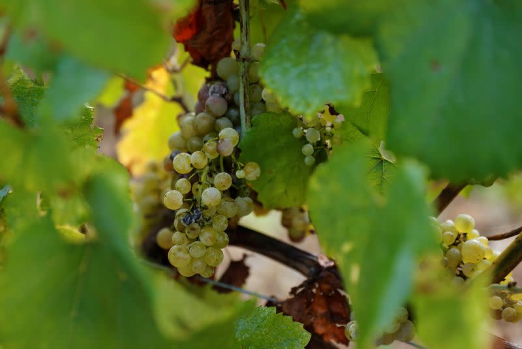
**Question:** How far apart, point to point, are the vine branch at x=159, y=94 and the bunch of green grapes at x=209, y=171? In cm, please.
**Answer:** around 17.8 cm

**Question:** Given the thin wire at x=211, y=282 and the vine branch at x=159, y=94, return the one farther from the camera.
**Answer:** the vine branch

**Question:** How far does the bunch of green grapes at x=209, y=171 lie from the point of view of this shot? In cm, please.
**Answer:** around 49.0 cm

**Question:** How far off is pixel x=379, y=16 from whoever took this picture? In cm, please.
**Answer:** around 38.6 cm

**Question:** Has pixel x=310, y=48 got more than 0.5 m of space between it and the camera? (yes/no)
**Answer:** no

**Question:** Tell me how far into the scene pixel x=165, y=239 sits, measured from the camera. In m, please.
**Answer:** around 0.568 m

